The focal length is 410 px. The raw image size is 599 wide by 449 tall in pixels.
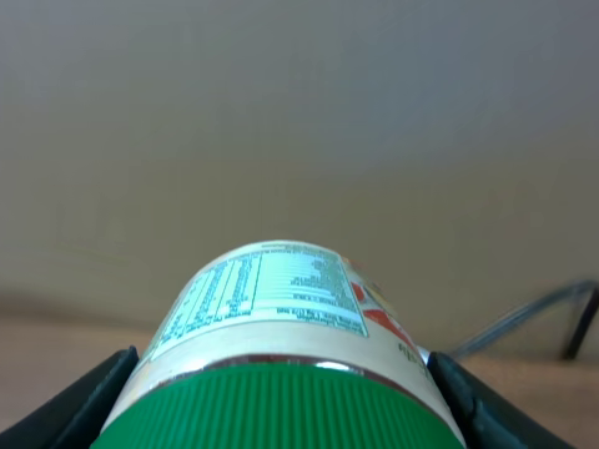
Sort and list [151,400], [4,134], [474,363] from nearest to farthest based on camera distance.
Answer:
[151,400] < [474,363] < [4,134]

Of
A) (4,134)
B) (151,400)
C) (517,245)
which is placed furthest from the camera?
(4,134)

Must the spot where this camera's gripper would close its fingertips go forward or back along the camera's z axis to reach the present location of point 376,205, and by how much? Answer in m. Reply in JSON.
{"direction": "forward", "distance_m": 0.135}

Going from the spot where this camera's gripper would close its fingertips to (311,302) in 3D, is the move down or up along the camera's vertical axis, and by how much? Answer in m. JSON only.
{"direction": "up", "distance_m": 0.019}

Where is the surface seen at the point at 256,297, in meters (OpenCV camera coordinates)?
(-0.009, 0.015, 0.082)

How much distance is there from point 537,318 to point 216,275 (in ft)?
0.69

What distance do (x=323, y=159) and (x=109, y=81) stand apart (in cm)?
14.1

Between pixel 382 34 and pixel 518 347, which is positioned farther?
pixel 518 347

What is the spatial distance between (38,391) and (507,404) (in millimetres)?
365

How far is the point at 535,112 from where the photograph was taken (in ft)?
0.59

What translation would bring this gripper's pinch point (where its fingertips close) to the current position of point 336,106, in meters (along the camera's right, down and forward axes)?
(0.022, -0.095, 0.112)

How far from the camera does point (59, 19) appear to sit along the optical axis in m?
0.23

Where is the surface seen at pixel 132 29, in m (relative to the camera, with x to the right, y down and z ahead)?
(-0.092, -0.108, 0.219)

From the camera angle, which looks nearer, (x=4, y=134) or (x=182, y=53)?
(x=182, y=53)

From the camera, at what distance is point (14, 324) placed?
416 millimetres

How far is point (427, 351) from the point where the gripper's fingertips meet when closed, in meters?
0.20

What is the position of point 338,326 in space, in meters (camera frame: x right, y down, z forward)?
(0.007, 0.019, 0.075)

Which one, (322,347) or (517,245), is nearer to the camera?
(322,347)

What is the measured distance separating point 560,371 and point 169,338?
240mm

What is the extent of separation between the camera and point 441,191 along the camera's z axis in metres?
0.21

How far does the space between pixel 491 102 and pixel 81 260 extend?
34.0cm

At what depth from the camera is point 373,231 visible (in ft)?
0.79

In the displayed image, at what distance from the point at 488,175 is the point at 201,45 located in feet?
0.53

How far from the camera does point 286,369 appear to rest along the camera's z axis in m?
0.06

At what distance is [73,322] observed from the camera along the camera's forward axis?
1.291 ft

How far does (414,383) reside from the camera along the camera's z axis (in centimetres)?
7.0

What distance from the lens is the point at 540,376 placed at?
0.23m
